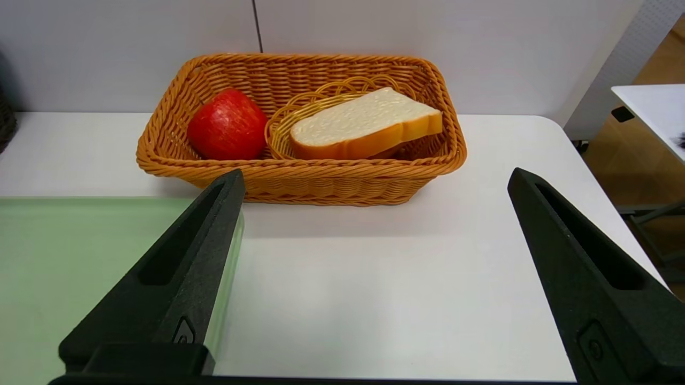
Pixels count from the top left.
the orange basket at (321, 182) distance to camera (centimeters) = 32.7
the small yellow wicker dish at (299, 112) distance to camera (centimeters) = 39.0
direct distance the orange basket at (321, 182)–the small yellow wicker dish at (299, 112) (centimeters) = 10.7
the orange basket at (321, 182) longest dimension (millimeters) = 296
